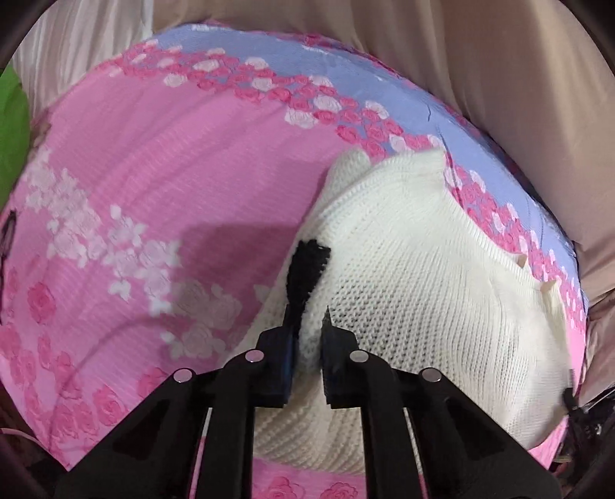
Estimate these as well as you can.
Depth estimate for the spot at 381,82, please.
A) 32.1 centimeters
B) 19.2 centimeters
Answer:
A
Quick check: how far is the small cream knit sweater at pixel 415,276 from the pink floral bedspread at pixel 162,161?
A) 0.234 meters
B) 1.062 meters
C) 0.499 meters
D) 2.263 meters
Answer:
A
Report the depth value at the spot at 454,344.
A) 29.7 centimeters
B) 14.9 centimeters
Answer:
B
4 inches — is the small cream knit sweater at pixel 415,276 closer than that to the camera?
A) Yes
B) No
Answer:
B
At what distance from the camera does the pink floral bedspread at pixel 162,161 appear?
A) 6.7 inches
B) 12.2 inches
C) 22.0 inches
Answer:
A
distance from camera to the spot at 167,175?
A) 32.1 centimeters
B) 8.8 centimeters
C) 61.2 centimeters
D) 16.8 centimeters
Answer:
D
